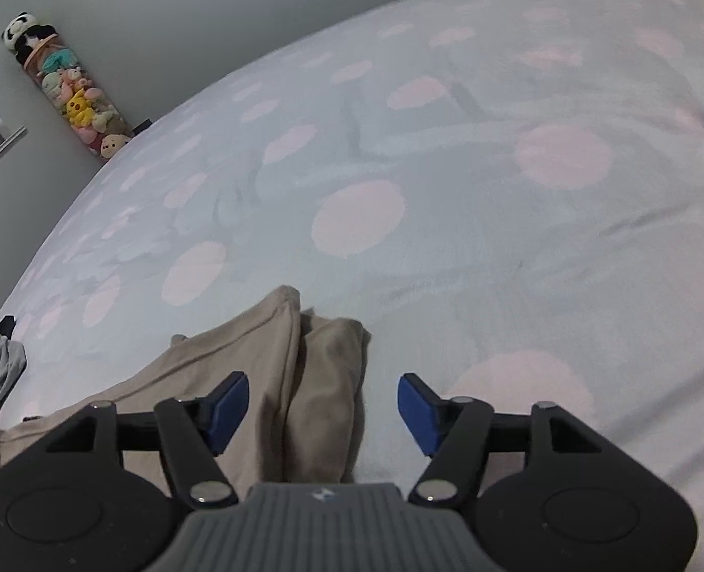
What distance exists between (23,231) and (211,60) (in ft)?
3.905

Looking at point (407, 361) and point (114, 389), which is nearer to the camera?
point (407, 361)

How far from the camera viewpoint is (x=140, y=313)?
280mm

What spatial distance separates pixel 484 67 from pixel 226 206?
27.8cm

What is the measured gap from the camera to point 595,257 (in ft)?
0.521

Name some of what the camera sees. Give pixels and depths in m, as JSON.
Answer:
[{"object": "grey wall", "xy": [228, 5], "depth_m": 1.241}]

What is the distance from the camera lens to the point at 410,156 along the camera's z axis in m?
0.262

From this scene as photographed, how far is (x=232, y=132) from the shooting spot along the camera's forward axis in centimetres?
46.6

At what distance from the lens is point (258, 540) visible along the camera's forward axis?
0.044 metres

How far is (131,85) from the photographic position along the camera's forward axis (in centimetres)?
153.5

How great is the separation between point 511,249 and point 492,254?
0.011 m

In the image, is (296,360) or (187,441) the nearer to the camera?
(187,441)

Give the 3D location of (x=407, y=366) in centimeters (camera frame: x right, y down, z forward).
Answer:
(2.5, 3.6, 16.9)

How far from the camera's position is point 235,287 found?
24.7 cm

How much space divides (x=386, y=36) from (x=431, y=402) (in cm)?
56.4

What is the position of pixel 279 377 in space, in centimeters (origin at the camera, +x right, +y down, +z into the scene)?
(-3.3, 4.3, 17.2)

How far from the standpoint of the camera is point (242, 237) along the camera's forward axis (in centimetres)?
28.3

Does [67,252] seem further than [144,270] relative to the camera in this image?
Yes
